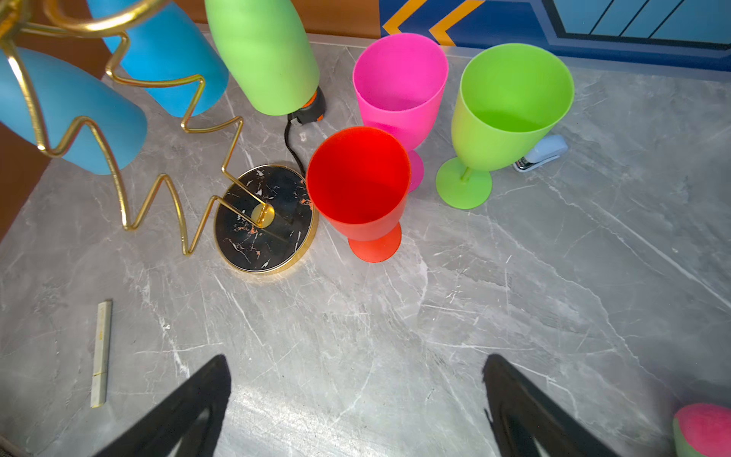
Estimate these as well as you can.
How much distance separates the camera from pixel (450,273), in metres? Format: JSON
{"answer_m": 0.329}
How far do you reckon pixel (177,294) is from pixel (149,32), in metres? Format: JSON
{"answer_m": 0.310}
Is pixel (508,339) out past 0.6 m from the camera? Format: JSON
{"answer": false}
